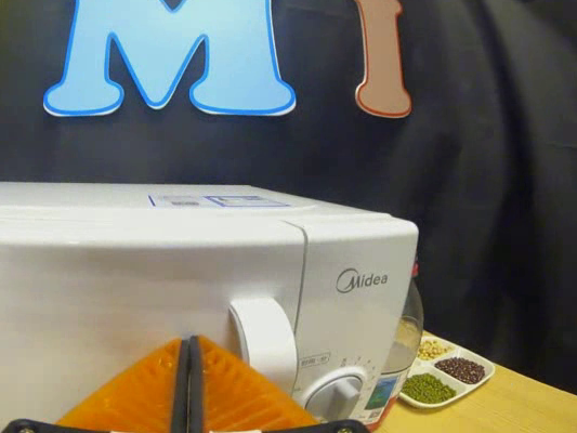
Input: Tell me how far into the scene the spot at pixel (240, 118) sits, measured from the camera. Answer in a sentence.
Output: The spot at pixel (240, 118) has a depth from the camera of 0.458 m.
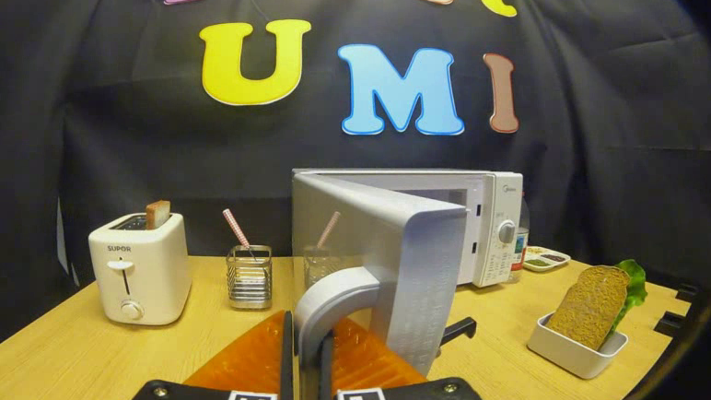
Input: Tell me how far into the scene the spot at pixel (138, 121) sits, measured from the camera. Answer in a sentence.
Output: The spot at pixel (138, 121) has a depth from the camera of 0.637 m.
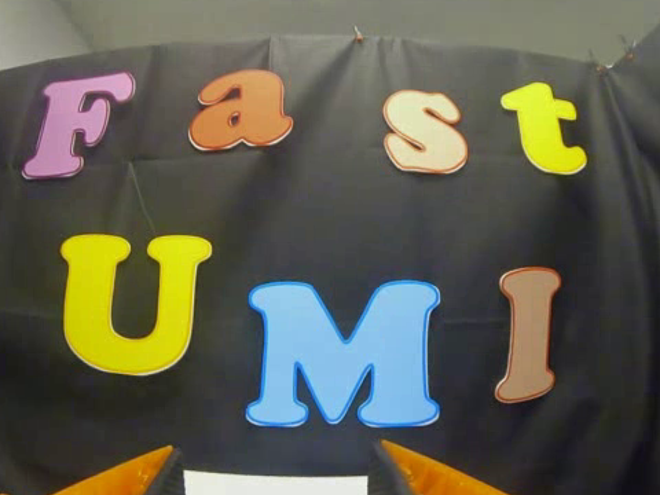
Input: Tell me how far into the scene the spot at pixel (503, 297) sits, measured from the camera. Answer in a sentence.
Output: The spot at pixel (503, 297) has a depth from the camera of 0.802 m.
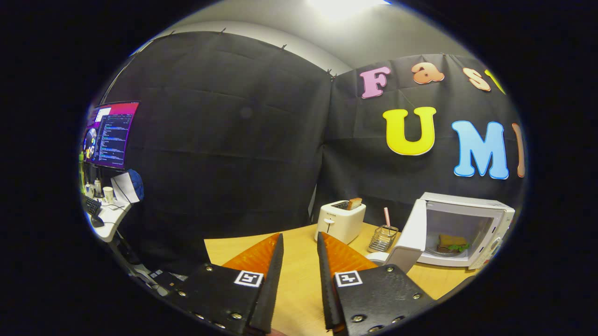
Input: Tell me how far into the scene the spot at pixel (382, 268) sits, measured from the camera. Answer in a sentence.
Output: The spot at pixel (382, 268) has a depth from the camera of 0.065 m.
